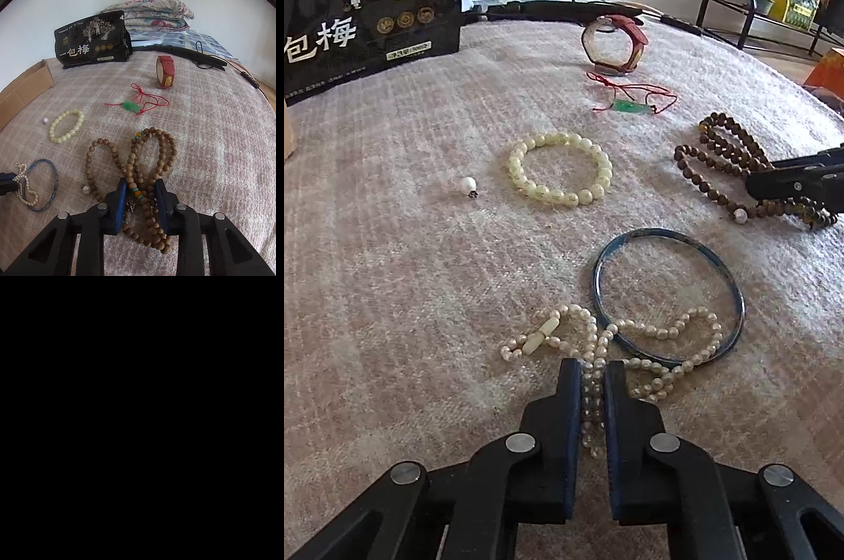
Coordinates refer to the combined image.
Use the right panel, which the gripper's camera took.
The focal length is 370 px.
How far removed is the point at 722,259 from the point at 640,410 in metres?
0.104

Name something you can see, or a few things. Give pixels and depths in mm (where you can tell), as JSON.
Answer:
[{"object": "pinkish checked blanket", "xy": [378, 289], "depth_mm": 143}, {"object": "cream bead bracelet", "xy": [561, 170]}, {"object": "blue bangle", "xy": [669, 295]}, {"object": "loose pearl", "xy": [468, 185], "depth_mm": 177}, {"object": "pearl necklace", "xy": [639, 332]}]

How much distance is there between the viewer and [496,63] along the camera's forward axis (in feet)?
0.957

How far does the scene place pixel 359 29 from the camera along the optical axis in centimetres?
24.4

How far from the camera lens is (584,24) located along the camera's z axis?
41.0cm

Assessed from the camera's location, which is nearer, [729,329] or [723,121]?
[729,329]

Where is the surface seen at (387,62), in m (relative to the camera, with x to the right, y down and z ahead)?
(-0.175, -0.208, 0.283)

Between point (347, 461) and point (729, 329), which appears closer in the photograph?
point (347, 461)

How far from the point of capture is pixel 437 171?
0.628ft

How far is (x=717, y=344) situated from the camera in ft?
0.467

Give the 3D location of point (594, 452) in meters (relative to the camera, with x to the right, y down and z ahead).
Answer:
(0.010, 0.057, 0.114)

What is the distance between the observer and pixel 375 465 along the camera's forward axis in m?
0.103

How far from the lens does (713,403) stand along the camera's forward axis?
127 millimetres

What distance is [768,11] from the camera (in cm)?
139.0

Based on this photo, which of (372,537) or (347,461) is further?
(347,461)

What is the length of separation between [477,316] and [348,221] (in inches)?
3.61

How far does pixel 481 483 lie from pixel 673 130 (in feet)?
0.806

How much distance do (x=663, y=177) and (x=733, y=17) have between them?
7.891ft
